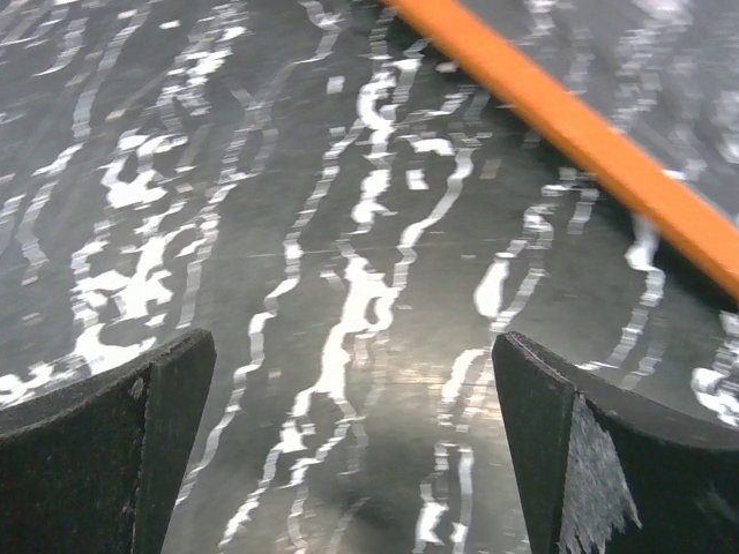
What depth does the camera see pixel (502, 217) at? roughly 23.5 centimeters
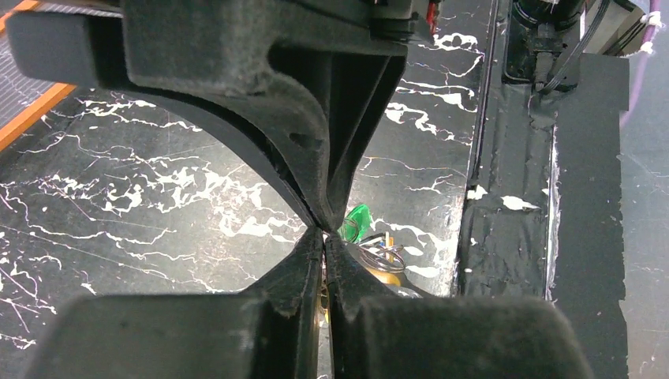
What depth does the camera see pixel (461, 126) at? roughly 33.4 centimeters
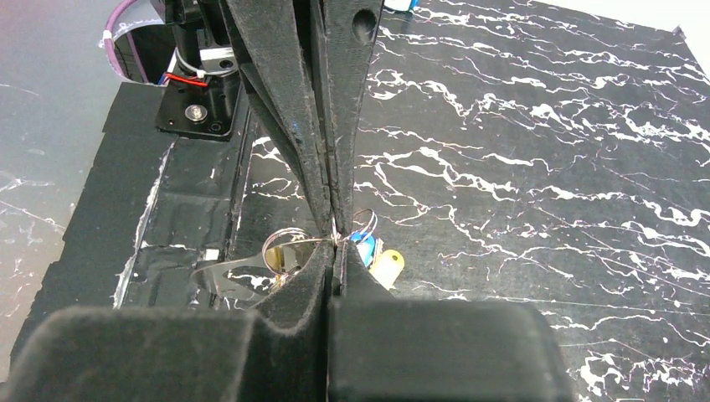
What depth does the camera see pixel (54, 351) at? roughly 3.1 centimeters
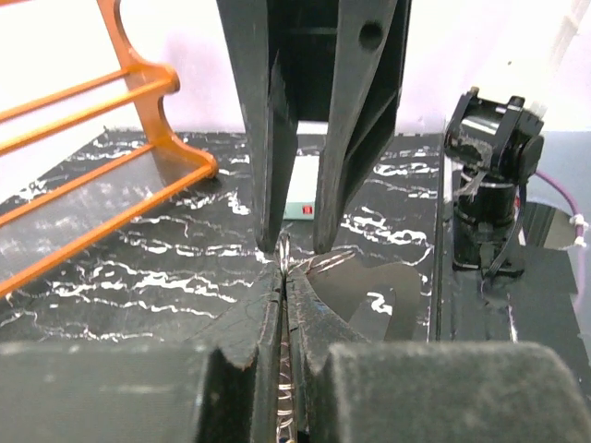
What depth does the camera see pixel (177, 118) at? roughly 85.3 centimeters
